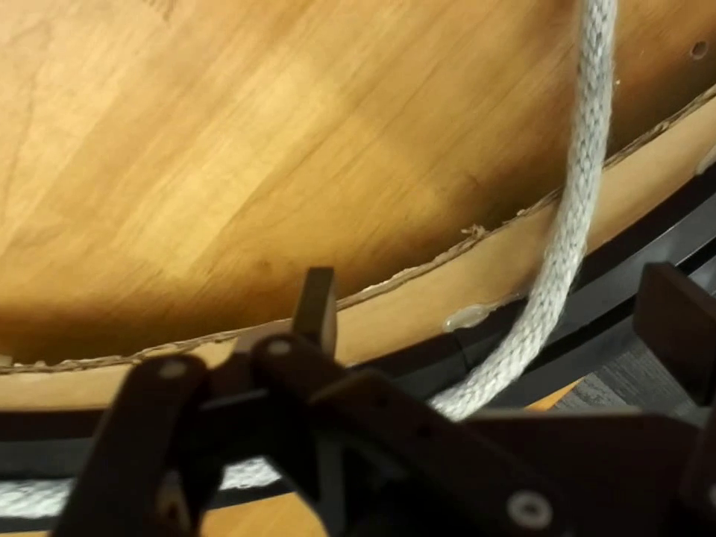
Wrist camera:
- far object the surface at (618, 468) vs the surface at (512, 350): The surface at (512, 350)
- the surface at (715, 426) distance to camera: 8 cm
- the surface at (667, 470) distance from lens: 8 cm
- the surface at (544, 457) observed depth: 8 cm
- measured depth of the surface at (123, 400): 10 cm
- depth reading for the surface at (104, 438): 9 cm
